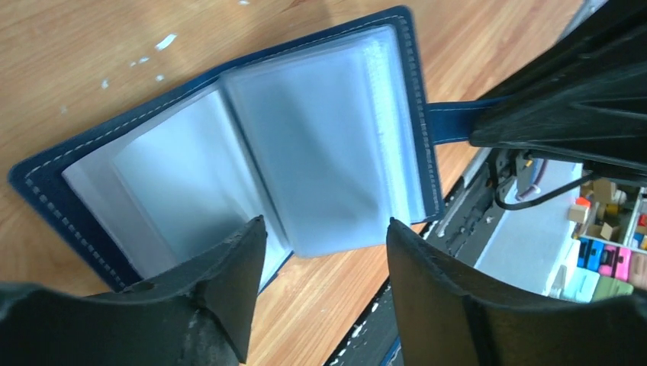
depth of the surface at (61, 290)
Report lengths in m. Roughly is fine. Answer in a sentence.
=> The surface at (61, 290) sits about 0.11 m away.
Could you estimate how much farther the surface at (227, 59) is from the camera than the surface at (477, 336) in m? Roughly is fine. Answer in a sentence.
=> It's 0.08 m farther away.
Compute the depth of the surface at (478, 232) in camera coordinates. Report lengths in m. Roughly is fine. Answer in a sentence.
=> The surface at (478, 232) sits about 0.37 m away.
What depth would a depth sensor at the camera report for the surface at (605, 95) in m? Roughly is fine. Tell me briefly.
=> Roughly 0.11 m.
